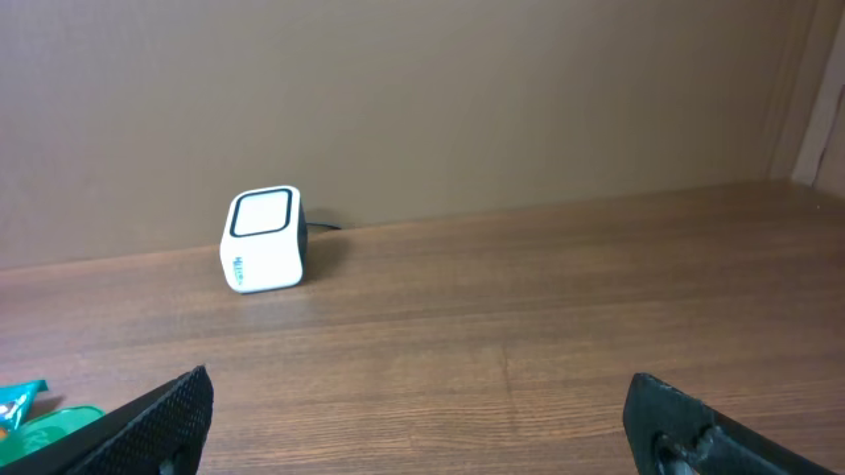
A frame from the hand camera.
required lateral move for the teal packet = left
measured fingertip distance to the white barcode scanner (centimeters) = 43.8
remaining gripper advance to the teal packet (centimeters) = 20.3
